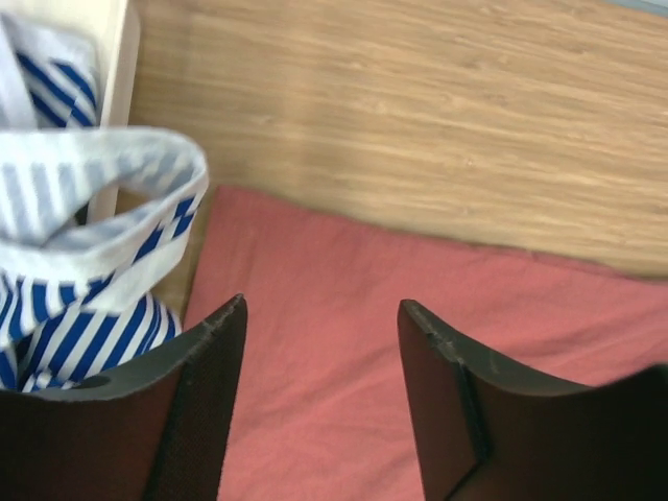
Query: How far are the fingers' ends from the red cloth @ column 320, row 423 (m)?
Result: 0.138 m
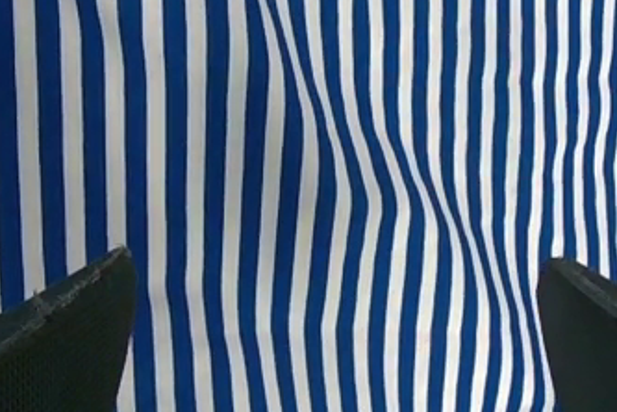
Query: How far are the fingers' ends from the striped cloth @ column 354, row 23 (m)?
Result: 0.077 m
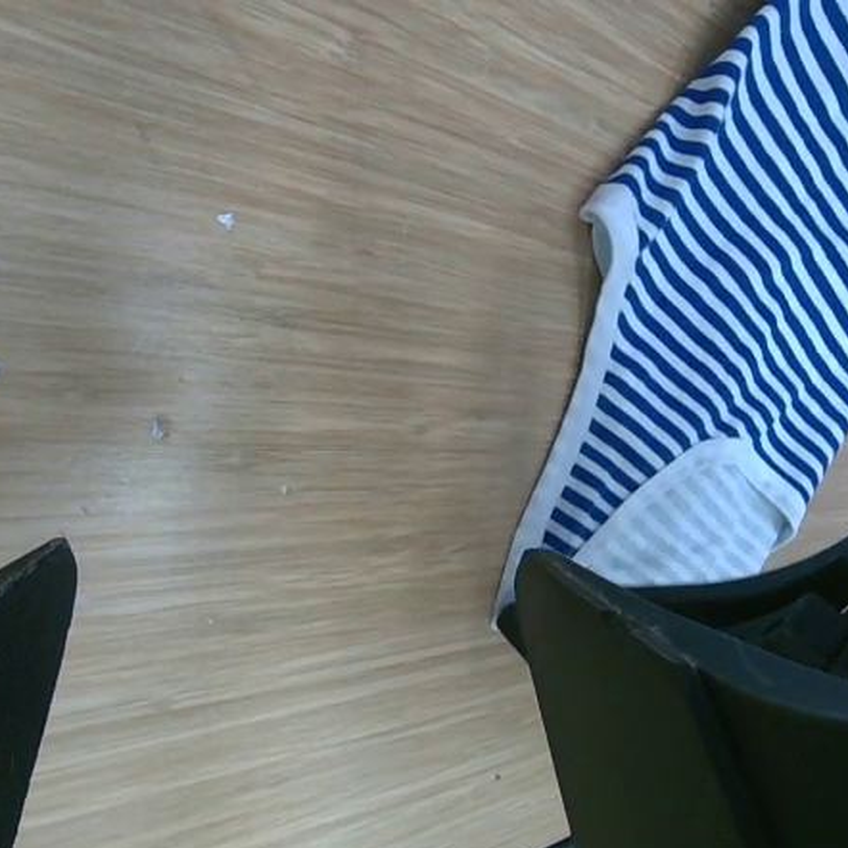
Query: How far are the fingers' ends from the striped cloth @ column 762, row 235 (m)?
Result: 0.262 m
